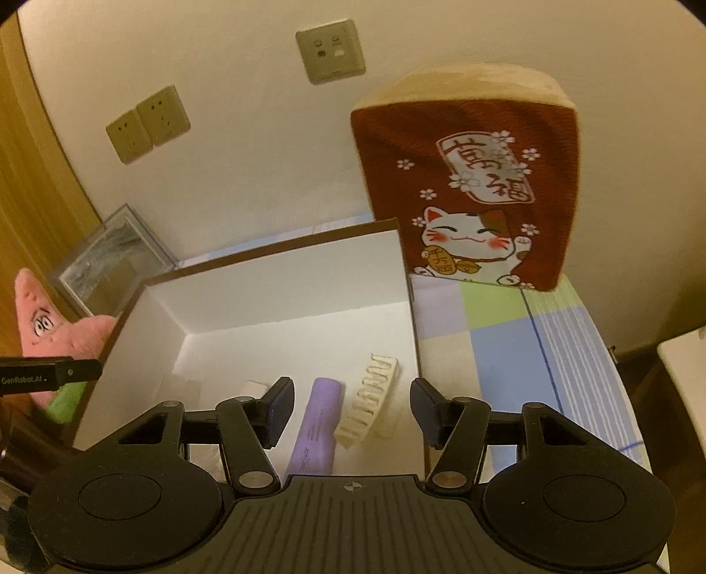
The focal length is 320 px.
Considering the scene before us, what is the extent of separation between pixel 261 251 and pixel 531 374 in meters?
0.31

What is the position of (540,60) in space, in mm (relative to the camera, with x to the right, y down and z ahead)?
(300, -389, 349)

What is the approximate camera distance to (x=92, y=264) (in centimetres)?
47.4

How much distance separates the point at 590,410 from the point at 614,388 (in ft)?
0.13

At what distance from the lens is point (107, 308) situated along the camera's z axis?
500 millimetres

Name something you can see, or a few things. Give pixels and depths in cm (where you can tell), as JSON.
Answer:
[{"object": "small white carton", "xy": [256, 389]}, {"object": "purple tube", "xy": [318, 424], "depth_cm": 29.3}, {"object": "red lucky-cat cushion", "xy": [467, 186], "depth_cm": 31.0}, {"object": "pink star plush", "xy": [48, 326]}]

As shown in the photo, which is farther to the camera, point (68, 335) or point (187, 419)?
point (68, 335)

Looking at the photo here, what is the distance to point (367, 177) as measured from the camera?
0.35m

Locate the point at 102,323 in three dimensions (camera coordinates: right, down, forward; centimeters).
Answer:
(-40.6, 2.9, 42.6)

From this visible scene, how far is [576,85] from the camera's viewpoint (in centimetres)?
36.5

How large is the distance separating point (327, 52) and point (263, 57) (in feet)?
0.32

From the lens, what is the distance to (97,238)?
48.2cm

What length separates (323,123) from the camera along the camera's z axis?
18.06 inches

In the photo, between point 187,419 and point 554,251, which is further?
point 554,251

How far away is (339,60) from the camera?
0.38m

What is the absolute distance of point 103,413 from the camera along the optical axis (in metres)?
0.28

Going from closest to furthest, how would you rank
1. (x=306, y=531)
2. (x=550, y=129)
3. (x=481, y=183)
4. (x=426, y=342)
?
(x=306, y=531)
(x=550, y=129)
(x=481, y=183)
(x=426, y=342)

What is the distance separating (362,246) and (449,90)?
0.19 meters
